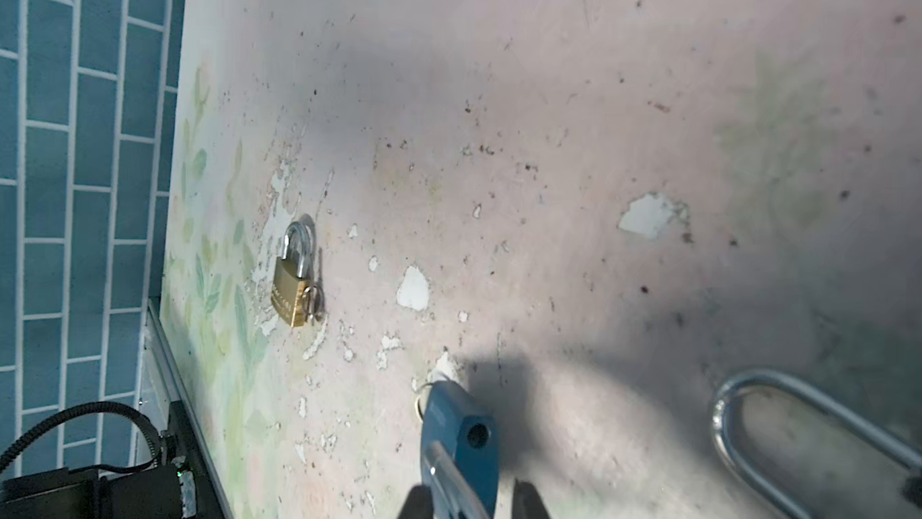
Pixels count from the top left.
- Going straight to the blue padlock @ (x=456, y=423) from the brass padlock @ (x=294, y=291), does the wrist move toward the image's left or right side?
= right
- If they were matching objects, which would take up fewer pixels in this wrist-camera shot, the brass padlock @ (x=294, y=291) or the blue padlock @ (x=456, y=423)?
= the brass padlock
- If the brass padlock @ (x=294, y=291) started tipping sideways toward the blue padlock @ (x=456, y=423), which side of the brass padlock @ (x=294, y=291), left or right as the camera sees it, would need a brace?
= right
- If the blue padlock @ (x=456, y=423) and the brass padlock @ (x=294, y=291) were lined up directly in front of the lens without changing how far each is from it, which would stay fully visible, the brass padlock @ (x=294, y=291) or the blue padlock @ (x=456, y=423)?
= the blue padlock
